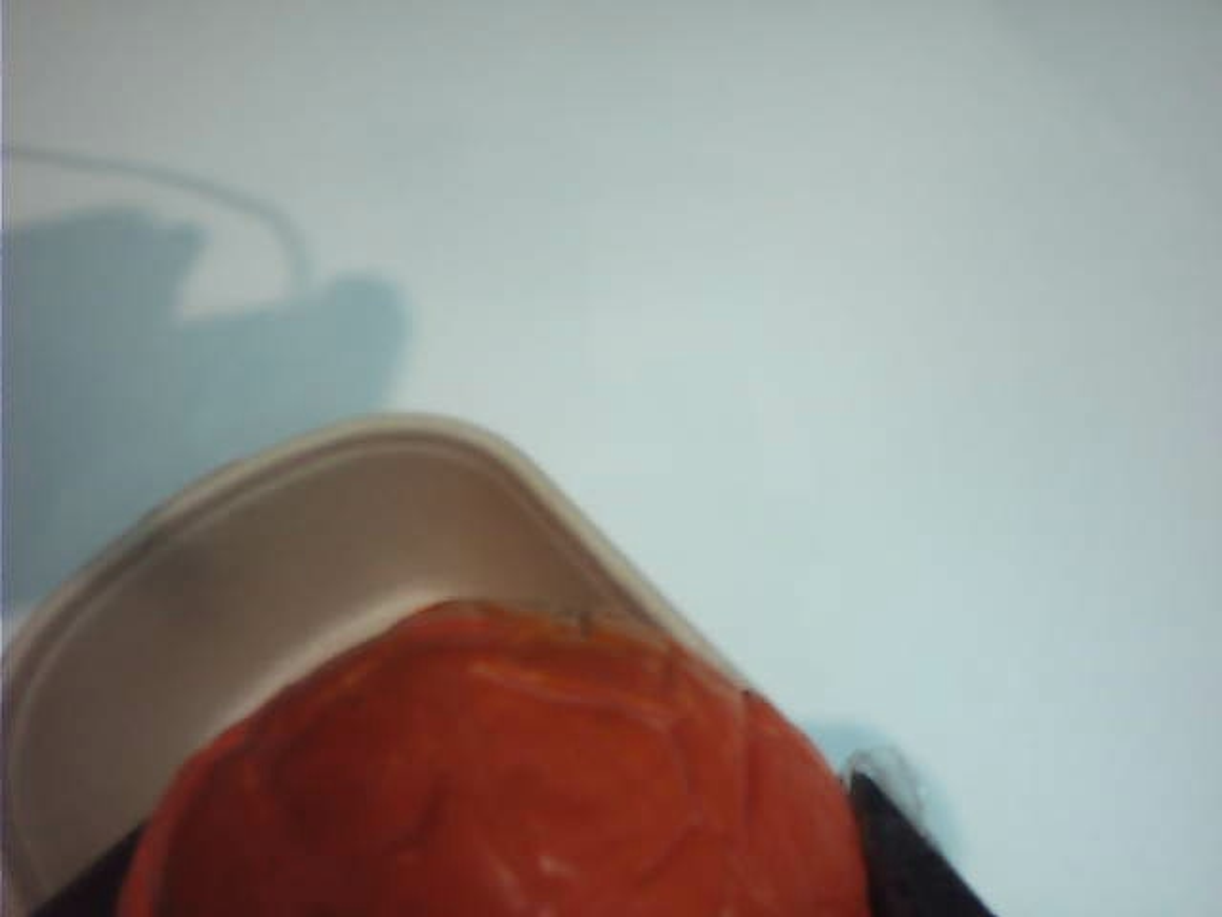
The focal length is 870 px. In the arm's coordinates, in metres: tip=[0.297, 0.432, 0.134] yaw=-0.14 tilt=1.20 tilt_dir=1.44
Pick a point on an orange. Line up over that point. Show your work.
Orange: at (495, 784)
Going straight down, the gripper lands at: (540, 793)
Error right in the image ≈ 0.000 m
Error up in the image ≈ -0.008 m
Image right, in the arm's axes = (cos(yaw), sin(yaw)) = (cos(-0.14), sin(-0.14)) = (0.990, -0.140)
Image up, in the arm's axes = (-sin(yaw), cos(yaw)) = (0.140, 0.990)
Move = error right × image right + error up × image up = 0.000 × (0.990, -0.140) + (-0.008) × (0.140, 0.990) = (-0.001, -0.008) m
Goal = tip + move = (0.297, 0.432) + (-0.001, -0.008) = (0.296, 0.424) m
Length of the move = √((-0.001)² + (-0.008)²) = 0.008 m
Lined up to begin with (within 0.02 m)? 0.008 < 0.02, so yes
